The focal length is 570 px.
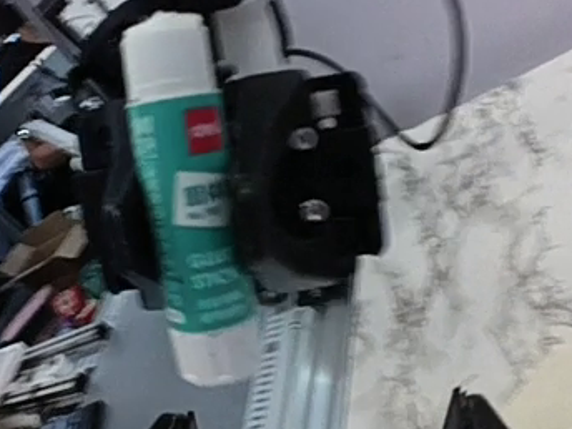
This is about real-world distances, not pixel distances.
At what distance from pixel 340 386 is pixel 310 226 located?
423 millimetres

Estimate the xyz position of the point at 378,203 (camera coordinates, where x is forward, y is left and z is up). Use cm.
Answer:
(19.5, -3.1, 0.4)

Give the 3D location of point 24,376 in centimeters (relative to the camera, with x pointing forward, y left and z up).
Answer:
(101.2, 50.5, -32.4)

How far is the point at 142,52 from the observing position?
4.22 inches

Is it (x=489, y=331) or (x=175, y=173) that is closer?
(x=175, y=173)

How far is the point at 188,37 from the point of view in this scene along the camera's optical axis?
0.107 meters

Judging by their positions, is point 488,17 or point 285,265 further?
point 488,17

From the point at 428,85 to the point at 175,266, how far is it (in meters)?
0.739

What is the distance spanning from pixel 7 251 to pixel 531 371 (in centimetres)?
352.9

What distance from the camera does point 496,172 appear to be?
2.006ft

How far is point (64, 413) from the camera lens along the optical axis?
85.2 cm

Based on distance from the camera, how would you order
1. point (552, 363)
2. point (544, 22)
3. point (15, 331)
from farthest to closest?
point (15, 331), point (544, 22), point (552, 363)

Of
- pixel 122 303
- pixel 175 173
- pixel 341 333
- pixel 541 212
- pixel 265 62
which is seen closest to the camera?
pixel 175 173

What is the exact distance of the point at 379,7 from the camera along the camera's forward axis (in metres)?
0.724

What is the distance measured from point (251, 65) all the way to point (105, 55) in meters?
0.097

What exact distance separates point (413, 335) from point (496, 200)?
171 millimetres

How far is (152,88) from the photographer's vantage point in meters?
0.107

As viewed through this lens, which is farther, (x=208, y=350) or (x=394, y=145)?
(x=394, y=145)

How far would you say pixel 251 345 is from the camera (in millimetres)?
120

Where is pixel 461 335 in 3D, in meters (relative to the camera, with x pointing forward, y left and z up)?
(0.498, -0.158, -0.111)

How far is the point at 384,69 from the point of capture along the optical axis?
78.4cm

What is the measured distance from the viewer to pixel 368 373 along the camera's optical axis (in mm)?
540

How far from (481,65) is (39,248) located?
2836 millimetres
